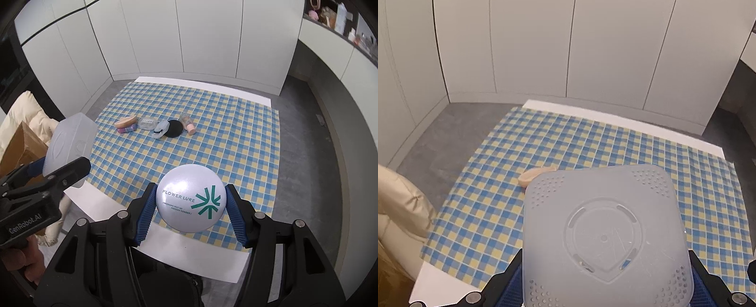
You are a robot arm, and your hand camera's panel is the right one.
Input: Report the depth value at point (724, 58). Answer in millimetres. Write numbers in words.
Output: Nine hundred eight millimetres
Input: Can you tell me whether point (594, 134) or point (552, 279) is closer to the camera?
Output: Point (552, 279)
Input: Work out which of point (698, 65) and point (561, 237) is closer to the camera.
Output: Point (561, 237)
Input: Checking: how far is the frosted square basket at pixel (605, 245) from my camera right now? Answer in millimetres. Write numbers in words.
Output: Ninety-two millimetres
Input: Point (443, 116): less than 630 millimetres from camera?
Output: No
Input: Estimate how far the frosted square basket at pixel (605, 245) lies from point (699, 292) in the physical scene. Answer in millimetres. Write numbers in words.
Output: Forty-eight millimetres
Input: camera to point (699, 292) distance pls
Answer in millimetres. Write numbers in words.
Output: Sixty-seven millimetres
